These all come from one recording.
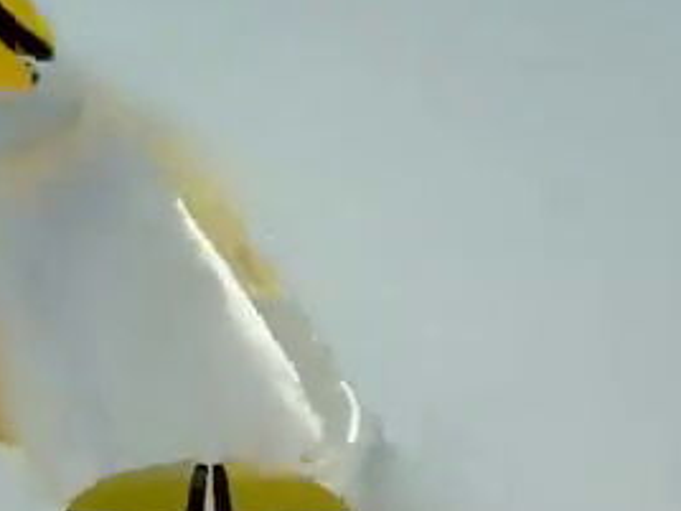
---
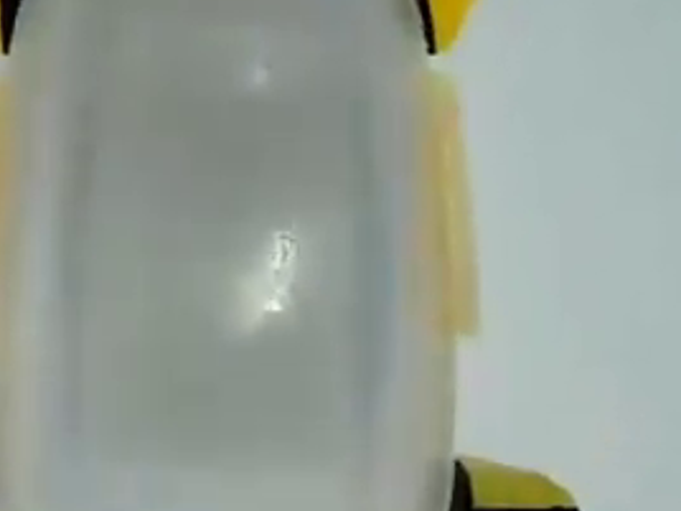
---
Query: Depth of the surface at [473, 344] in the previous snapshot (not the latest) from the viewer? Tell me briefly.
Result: About 22.5 cm from the camera.
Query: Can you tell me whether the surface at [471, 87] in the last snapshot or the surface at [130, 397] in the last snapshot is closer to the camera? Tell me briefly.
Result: Closer: the surface at [130, 397] in the last snapshot
